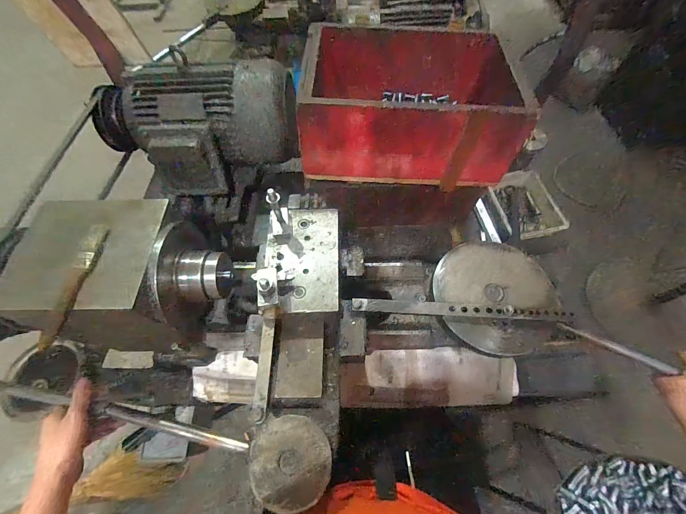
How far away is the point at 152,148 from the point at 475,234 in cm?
67.9

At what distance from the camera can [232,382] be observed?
592 mm

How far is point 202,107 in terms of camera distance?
0.581 m

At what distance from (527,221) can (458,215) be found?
0.180m

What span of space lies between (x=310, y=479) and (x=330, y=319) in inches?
8.02

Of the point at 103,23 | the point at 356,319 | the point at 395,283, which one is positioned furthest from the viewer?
the point at 103,23

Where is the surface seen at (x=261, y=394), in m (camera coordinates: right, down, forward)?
(-0.107, 0.181, 0.421)

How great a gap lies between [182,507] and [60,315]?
113.2 centimetres

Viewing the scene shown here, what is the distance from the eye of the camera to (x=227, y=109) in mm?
585

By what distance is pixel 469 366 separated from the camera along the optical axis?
56.1cm

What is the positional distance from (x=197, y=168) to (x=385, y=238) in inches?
16.44

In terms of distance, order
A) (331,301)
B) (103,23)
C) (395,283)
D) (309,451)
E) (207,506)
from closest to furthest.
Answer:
(309,451) → (331,301) → (395,283) → (103,23) → (207,506)

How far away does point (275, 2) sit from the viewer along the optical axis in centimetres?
110.4

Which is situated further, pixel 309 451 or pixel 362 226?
pixel 362 226

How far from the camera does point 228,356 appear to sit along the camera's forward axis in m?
0.597

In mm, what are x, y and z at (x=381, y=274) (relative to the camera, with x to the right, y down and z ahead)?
(69, 31, 564)

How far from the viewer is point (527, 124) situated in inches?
18.46

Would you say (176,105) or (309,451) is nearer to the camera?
(309,451)

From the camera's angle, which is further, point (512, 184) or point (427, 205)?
point (512, 184)

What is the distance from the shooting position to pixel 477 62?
61.8 cm

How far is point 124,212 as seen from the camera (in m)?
0.431

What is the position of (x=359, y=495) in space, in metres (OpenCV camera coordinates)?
(0.024, 0.359, 0.480)

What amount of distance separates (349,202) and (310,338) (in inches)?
13.68
